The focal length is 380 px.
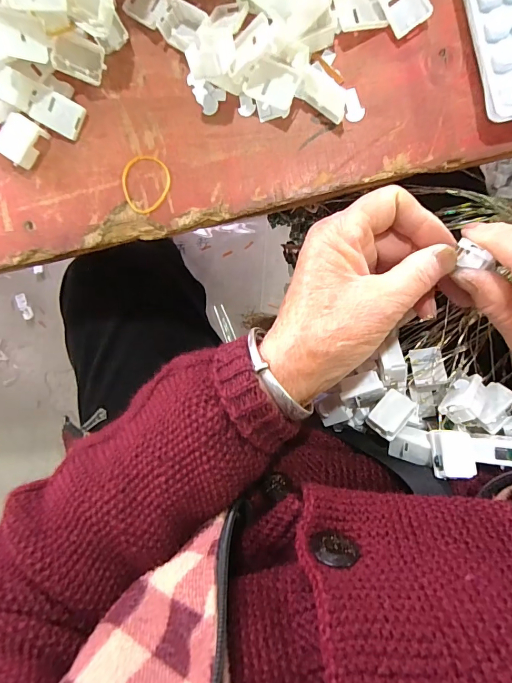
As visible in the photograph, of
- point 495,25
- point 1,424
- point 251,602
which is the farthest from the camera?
point 1,424

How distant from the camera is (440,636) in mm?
129

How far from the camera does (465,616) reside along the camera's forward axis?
134mm

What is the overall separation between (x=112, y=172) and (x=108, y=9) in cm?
7.6

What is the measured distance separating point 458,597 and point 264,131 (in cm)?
23.3

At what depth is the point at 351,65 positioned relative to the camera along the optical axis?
8.00 inches

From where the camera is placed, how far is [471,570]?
0.152m

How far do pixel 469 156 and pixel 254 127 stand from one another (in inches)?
4.54

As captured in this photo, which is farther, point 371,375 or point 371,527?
point 371,375

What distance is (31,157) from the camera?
0.740 feet

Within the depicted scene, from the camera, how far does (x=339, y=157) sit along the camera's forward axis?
0.673 feet

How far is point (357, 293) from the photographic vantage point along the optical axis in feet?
0.589

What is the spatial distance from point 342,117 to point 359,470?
0.668ft

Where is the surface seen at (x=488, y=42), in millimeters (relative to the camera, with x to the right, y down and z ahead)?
(114, -146, 184)

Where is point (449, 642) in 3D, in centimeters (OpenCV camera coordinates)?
(6.5, 10.1, 12.7)

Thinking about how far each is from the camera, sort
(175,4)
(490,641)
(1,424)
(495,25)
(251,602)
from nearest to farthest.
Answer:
(490,641) < (251,602) < (495,25) < (175,4) < (1,424)

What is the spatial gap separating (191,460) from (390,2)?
25.5 cm

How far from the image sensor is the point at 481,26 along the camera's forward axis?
0.185 meters

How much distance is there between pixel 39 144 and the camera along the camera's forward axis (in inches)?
8.88

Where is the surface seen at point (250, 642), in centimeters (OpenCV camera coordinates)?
(-0.2, 11.8, 15.0)

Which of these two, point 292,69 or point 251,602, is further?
point 292,69

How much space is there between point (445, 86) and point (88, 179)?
203mm

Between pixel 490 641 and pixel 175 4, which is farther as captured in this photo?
pixel 175 4
